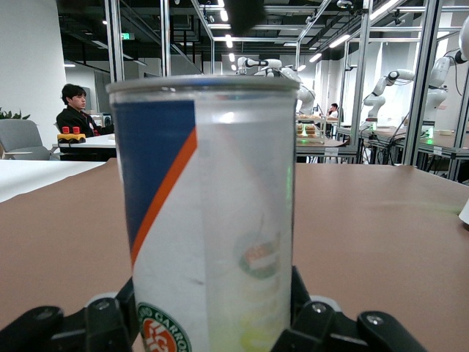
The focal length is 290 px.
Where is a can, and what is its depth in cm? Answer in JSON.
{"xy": [206, 142], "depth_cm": 8.3}
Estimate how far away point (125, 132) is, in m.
0.090
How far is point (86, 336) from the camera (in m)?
0.096
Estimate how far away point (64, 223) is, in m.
0.512
